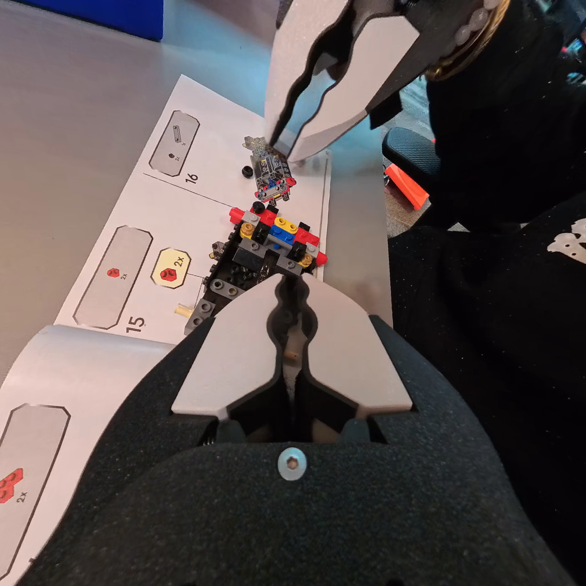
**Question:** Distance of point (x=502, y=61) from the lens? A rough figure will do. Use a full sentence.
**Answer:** Point (x=502, y=61) lies at roughly 20 centimetres from the camera.

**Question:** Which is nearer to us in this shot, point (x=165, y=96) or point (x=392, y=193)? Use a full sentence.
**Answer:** Out of point (x=165, y=96) and point (x=392, y=193), closest to the camera is point (x=165, y=96).

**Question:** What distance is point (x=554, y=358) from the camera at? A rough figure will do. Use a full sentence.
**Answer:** Along the camera's viewing axis, point (x=554, y=358) is 15 centimetres out.

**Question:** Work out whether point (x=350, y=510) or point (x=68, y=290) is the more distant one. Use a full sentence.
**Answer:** Depth comparison of point (x=350, y=510) and point (x=68, y=290): the farther is point (x=68, y=290).

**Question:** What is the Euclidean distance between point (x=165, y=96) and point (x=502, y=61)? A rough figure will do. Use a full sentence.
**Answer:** Point (x=165, y=96) and point (x=502, y=61) sit about 26 centimetres from each other.

